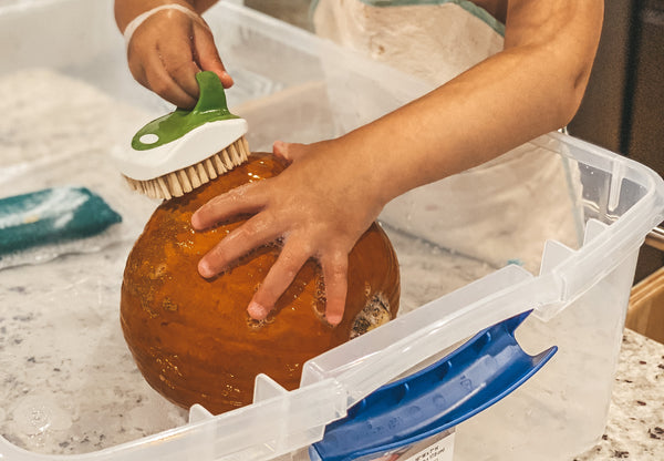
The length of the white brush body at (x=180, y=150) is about 0.094 metres.
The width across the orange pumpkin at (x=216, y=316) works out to 0.198 metres.
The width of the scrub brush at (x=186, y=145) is 0.056 metres.
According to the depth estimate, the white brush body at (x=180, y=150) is 0.915 metres from the camera.
